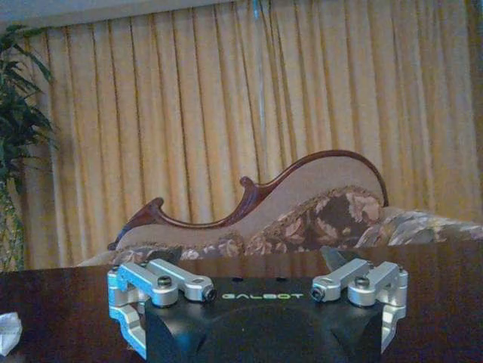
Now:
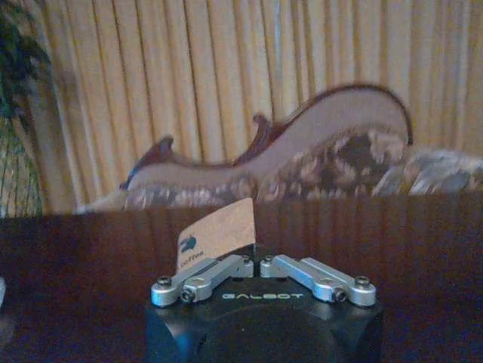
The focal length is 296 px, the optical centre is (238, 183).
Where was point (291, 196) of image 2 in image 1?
[278, 252]
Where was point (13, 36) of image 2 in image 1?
[21, 106]
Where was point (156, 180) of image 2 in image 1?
[145, 240]
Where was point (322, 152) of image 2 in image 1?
[305, 212]
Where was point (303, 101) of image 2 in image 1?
[286, 166]
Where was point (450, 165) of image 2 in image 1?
[420, 223]
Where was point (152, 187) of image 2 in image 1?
[140, 247]
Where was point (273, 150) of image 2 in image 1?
[259, 212]
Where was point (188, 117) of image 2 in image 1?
[178, 180]
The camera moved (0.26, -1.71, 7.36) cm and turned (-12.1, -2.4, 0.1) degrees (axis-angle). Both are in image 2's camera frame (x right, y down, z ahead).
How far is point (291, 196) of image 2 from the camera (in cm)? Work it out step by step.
In image 1: (278, 252)
Lens distortion: small
With the camera's turn undone = (278, 252) rotated by (12.1, 2.4, -0.1) degrees = (290, 188)
Parallax in y = 188 - 196 = -8 px, too small to triangulate
Depth: about 138.2 cm
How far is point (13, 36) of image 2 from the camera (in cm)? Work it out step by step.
In image 1: (21, 106)
Lens distortion: small
With the camera's turn undone = (21, 106) rotated by (12.1, 2.4, -0.1) degrees = (23, 38)
Parallax in x = 23 - 13 = 10 px
Pixels from centre = 23 - 238 = -215 px
Depth = (focal length * move right - pixels from centre * move ahead) / parallax = (296 * 0.26 - (-215) * 7.36) / 10 = (76.96 - (-1582.4)) / 10 = 1659.36 / 10 = 165.9 cm
